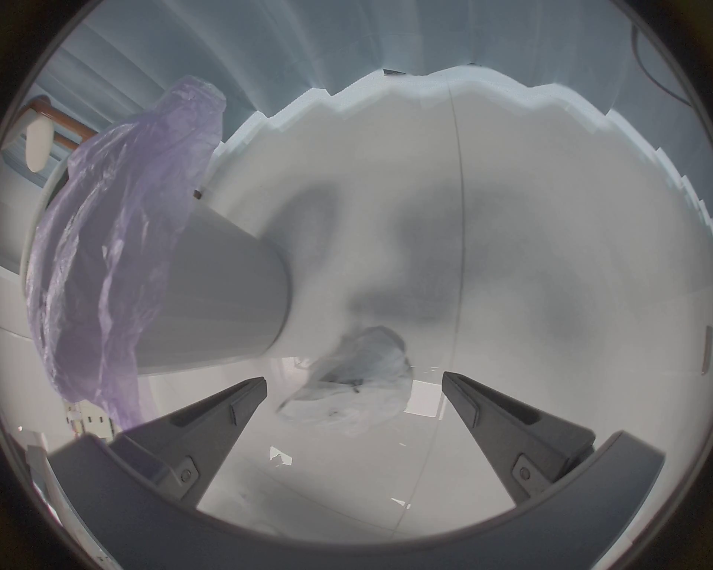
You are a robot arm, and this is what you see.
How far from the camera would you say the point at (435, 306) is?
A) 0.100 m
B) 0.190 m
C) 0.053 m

B

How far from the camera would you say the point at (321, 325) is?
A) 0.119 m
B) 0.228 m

B

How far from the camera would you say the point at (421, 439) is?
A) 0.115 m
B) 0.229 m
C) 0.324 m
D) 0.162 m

D

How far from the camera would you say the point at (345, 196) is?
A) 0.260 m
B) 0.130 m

A

